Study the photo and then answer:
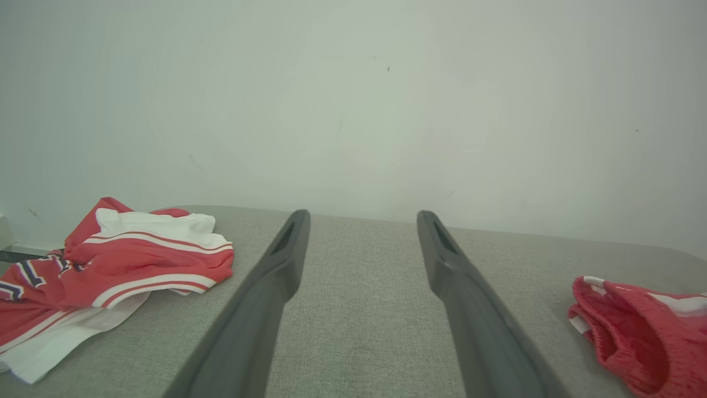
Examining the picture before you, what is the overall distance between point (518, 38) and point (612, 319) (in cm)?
49.4

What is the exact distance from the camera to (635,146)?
0.571 meters

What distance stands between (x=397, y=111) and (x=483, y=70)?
18.1 centimetres

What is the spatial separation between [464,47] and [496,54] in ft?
0.207

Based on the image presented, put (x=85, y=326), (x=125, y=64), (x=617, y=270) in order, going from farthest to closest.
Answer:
(x=125, y=64), (x=617, y=270), (x=85, y=326)

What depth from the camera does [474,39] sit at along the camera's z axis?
50.3cm

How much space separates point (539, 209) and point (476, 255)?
1.234 ft

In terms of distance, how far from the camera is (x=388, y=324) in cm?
24.4

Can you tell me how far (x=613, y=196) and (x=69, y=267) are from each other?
3.120 feet

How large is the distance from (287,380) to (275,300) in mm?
163

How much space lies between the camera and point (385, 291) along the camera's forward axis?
283 mm

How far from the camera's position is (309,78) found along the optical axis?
530 millimetres

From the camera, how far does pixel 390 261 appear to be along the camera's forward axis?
0.335m

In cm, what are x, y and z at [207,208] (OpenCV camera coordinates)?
(-25.2, 3.1, 46.7)

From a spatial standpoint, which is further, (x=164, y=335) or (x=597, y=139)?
(x=597, y=139)

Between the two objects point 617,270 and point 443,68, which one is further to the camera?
point 443,68

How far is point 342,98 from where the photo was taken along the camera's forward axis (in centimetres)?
54.3

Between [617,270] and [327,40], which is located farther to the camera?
[327,40]

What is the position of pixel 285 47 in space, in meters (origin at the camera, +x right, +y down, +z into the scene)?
(-0.128, -0.272, 0.512)

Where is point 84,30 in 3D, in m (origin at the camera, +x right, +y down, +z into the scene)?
(-0.528, -0.314, 0.503)

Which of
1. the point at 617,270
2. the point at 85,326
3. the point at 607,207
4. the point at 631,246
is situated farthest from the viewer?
the point at 607,207

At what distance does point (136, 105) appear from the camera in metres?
0.554

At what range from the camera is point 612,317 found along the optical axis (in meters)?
0.223
